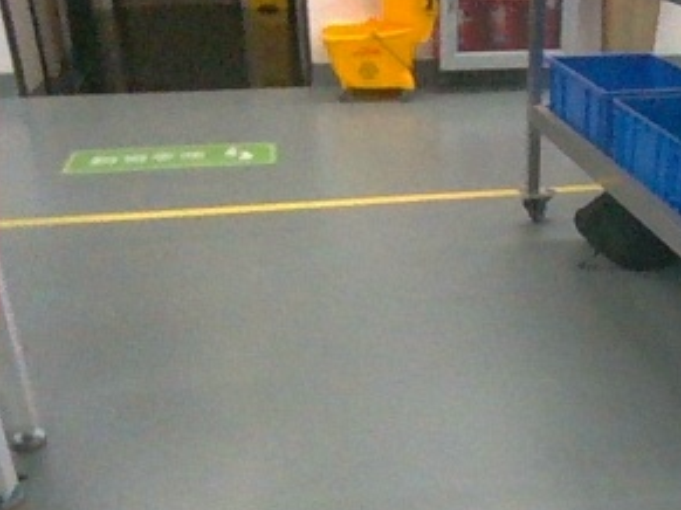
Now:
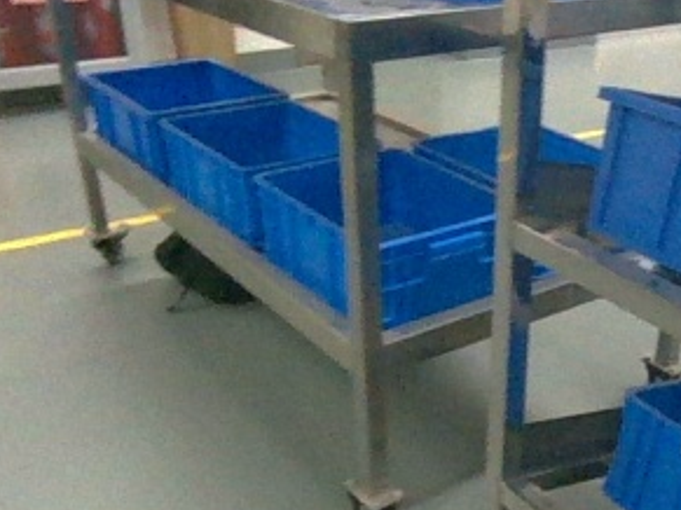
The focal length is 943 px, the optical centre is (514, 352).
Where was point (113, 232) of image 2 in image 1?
[541, 195]
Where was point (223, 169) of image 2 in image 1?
[666, 143]
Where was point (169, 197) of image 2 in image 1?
[607, 165]
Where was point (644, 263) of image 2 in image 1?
out of view
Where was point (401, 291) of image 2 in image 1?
out of view
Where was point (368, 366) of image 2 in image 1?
out of view
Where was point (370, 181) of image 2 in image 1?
out of view
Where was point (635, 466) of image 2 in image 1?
out of view
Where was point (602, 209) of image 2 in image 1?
out of view
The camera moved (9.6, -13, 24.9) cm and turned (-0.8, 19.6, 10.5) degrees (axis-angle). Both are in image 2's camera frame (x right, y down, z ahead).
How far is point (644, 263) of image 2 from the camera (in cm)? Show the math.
In image 1: out of view, so can't triangulate
Depth ≈ 110.6 cm
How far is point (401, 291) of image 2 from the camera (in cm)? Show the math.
In image 1: out of view, so can't triangulate
Depth ≈ 152.4 cm
